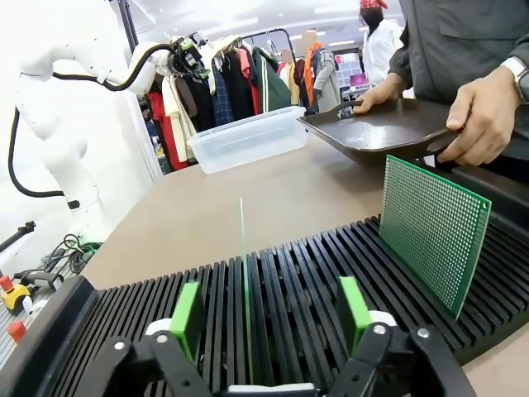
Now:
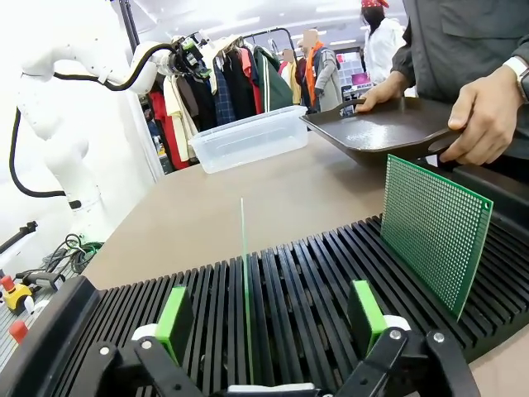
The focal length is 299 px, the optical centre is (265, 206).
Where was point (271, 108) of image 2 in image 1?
[269, 109]
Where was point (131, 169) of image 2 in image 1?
[129, 169]
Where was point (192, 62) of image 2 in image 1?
[190, 62]
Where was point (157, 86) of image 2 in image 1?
[156, 86]
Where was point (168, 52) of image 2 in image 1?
[166, 52]
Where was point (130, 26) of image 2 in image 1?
[129, 27]
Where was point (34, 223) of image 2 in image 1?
[32, 223]
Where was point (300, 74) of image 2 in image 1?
[298, 74]
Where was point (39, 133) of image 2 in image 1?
[37, 133]
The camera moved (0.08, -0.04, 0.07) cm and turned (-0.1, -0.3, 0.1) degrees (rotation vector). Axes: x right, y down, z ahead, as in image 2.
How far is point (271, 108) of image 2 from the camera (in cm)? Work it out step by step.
Match in image 1: (269, 109)
Lens distortion: small
Without the rotation = (269, 109) rotated by (0.1, 0.3, -0.1) degrees = (270, 108)
Shift in x = 270 - 271 = -1 px, too small to triangulate
Depth ≈ 183.1 cm
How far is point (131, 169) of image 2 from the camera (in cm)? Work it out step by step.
Match in image 1: (129, 169)
Lens distortion: too large to triangulate
Depth ≈ 184.2 cm
